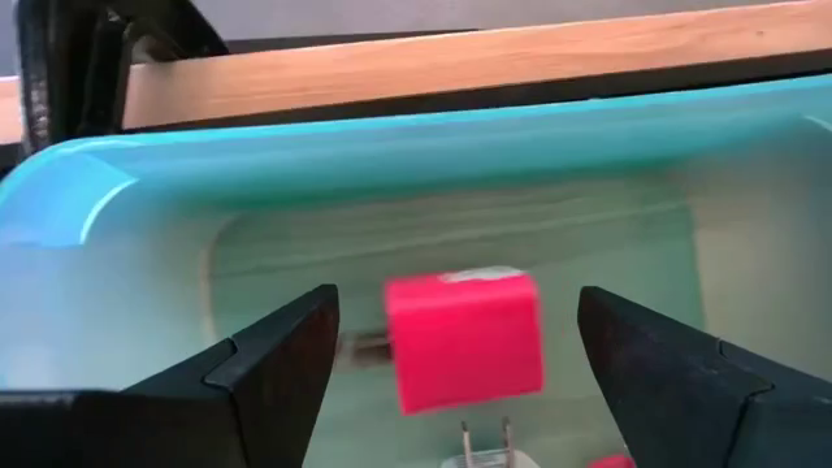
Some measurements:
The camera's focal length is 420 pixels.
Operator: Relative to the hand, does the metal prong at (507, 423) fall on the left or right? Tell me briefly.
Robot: right
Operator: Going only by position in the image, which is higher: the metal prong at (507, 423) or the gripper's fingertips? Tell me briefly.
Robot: The gripper's fingertips are higher in the image.
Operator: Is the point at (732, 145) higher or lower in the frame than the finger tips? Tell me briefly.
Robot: The point at (732, 145) is higher in the frame.
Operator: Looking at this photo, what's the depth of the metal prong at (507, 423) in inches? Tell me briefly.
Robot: Its depth is about 6 inches.
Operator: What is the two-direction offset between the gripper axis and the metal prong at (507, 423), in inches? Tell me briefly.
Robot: It's 1 inch to the right and 2 inches down.
